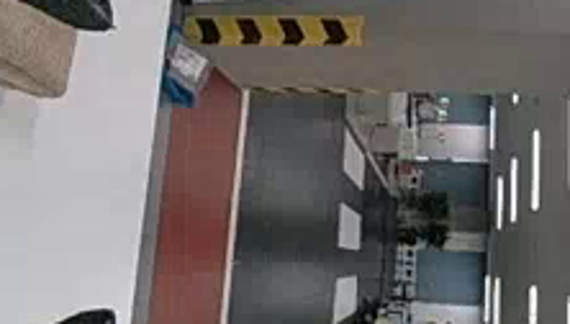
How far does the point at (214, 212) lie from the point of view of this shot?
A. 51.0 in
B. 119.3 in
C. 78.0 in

B

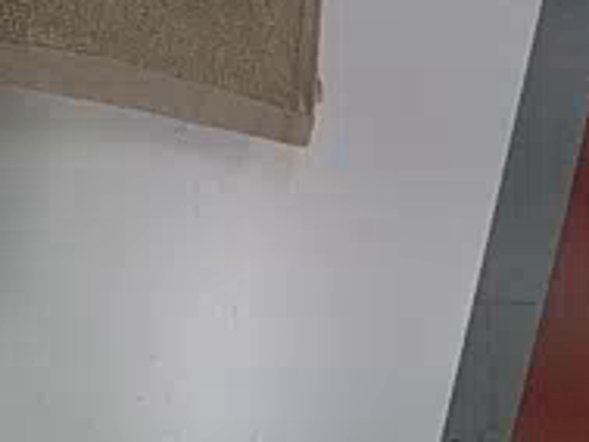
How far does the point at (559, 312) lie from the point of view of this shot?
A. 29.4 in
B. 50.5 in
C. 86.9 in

C

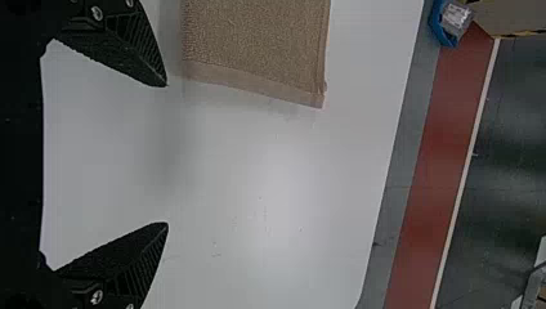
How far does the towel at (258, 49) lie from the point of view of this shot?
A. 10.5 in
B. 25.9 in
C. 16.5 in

A

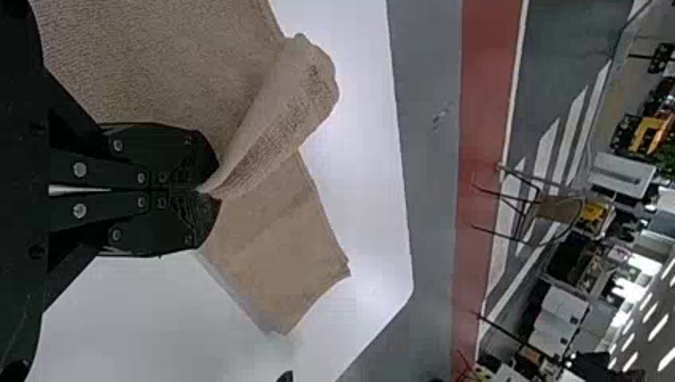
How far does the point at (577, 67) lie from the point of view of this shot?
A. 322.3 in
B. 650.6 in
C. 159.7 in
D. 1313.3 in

C

